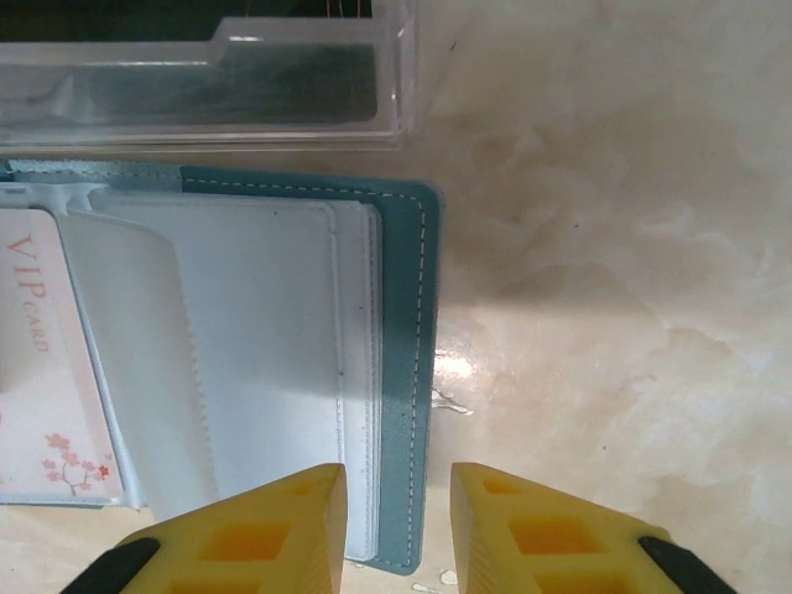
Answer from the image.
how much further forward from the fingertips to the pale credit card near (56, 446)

3.4cm

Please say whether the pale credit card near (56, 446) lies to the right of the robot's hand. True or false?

false

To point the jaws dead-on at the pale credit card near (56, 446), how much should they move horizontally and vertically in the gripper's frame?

left: 9.4cm and down: 2.1cm

